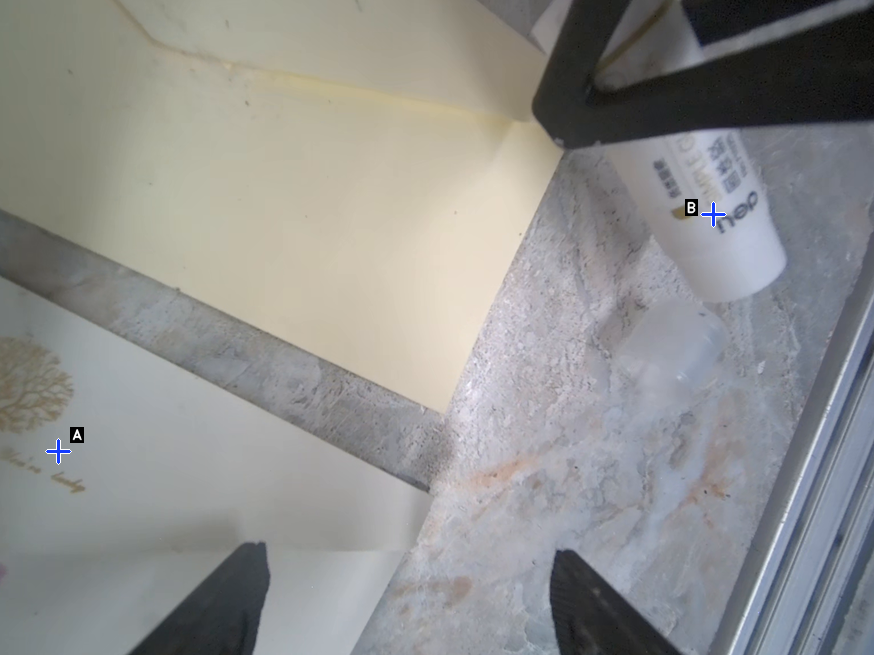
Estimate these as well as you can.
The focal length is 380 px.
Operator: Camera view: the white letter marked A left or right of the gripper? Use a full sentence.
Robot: Aligning the TCP with the white letter marked A requires a shift to the left.
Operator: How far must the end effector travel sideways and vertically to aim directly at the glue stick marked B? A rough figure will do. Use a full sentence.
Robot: You point straight at the glue stick marked B after moving 3 inches to the right and 3 inches up.
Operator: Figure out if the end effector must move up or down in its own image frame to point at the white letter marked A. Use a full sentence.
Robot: To aim directly at the white letter marked A, the end effector must shift, in its own camera frame, up.
